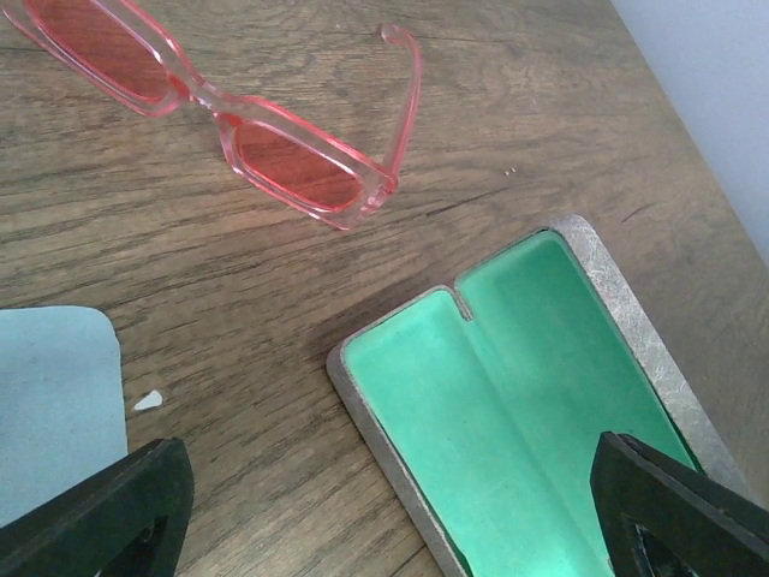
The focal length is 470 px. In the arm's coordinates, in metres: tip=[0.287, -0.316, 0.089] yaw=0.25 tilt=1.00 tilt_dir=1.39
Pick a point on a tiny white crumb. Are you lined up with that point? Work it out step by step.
Tiny white crumb: pixel (153, 399)
Spot straight below the gripper: (263, 484)
Error right in the image ~ -0.038 m
Error up in the image ~ 0.023 m
Image right, in the arm's axes = (cos(yaw), sin(yaw)) = (cos(0.25), sin(0.25)) = (0.969, 0.247)
Image up, in the arm's axes = (-sin(yaw), cos(yaw)) = (-0.247, 0.969)
Move = error right * image right + error up * image up = -0.038 * (0.969, 0.247) + 0.023 * (-0.247, 0.969) = (-0.043, 0.013) m
New position = tip + move = (0.287, -0.316) + (-0.043, 0.013) = (0.244, -0.303) m
Length of the move = sqrt((-0.043)**2 + 0.013**2) = 0.045 m
Lined up (within 0.02 m)? 0.045 >= 0.02, so no
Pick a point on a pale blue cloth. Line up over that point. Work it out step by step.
Pale blue cloth: pixel (63, 414)
Spot straight below the gripper: (263, 484)
Error right in the image ~ -0.061 m
Error up in the image ~ 0.017 m
Image right, in the arm's axes = (cos(yaw), sin(yaw)) = (cos(0.25), sin(0.25)) = (0.969, 0.247)
Image up, in the arm's axes = (-sin(yaw), cos(yaw)) = (-0.247, 0.969)
Move = error right * image right + error up * image up = -0.061 * (0.969, 0.247) + 0.017 * (-0.247, 0.969) = (-0.063, 0.001) m
New position = tip + move = (0.287, -0.316) + (-0.063, 0.001) = (0.224, -0.315) m
Length of the move = sqrt((-0.063)**2 + 0.001**2) = 0.063 m
Lined up before the move (within 0.02 m)? 0.063 >= 0.02, so no
